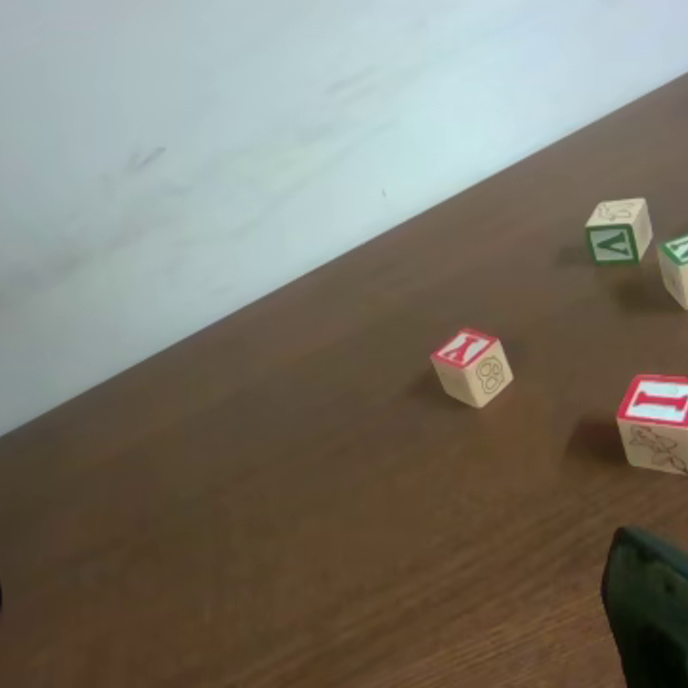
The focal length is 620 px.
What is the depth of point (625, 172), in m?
0.505
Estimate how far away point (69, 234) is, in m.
0.592
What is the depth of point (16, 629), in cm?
39.9
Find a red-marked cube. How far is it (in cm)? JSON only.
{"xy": [667, 413], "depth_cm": 26.2}
